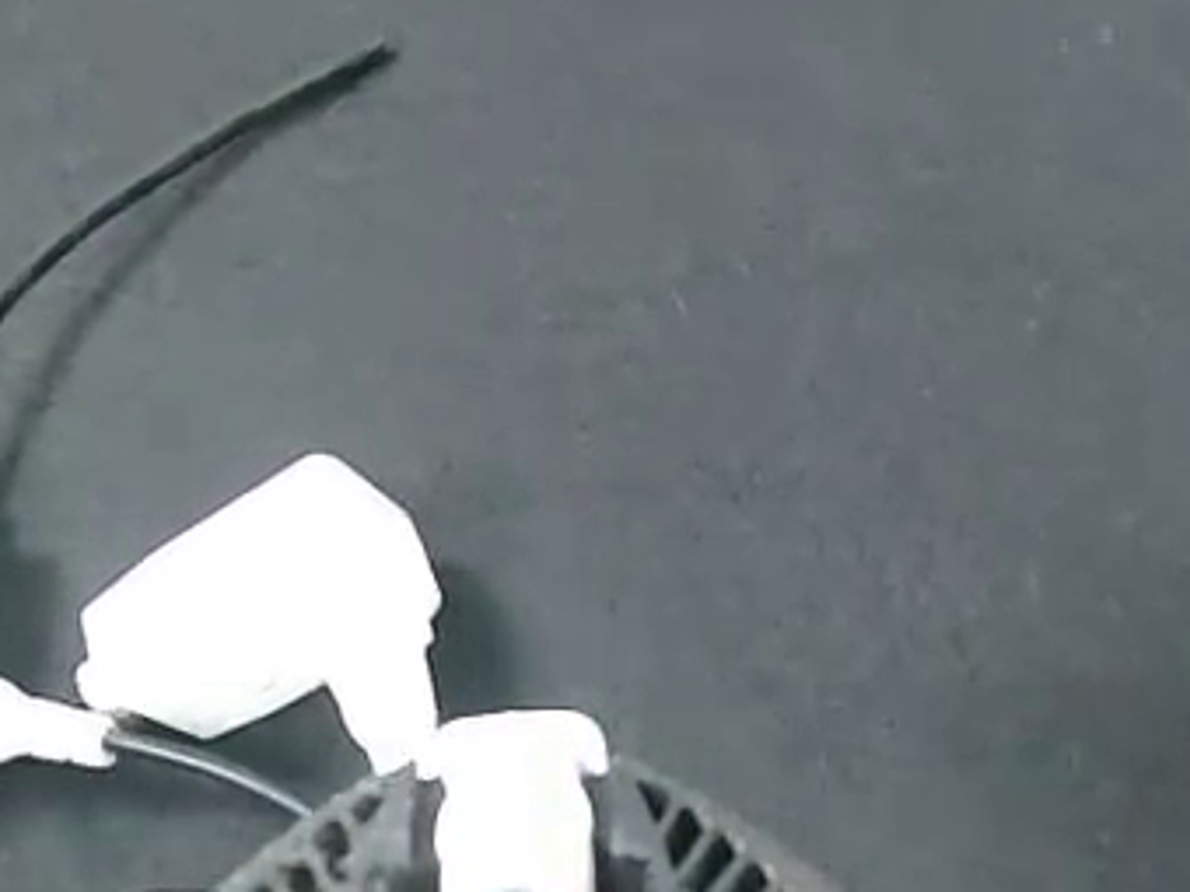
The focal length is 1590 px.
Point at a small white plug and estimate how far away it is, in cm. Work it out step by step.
Location: (519, 883)
Opposite edges: (437, 879), (593, 857)
Size in pixels = √((593 − 437)² + (879 − 857)²) = 158 px
Actual size ≈ 1.2 cm
Depth = focal length × actual size ÷ size in pixels = 1590 × 1.2 ÷ 158 = 12.1 cm
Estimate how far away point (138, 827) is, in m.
0.251
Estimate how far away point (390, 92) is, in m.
0.313
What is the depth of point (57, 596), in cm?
27.3
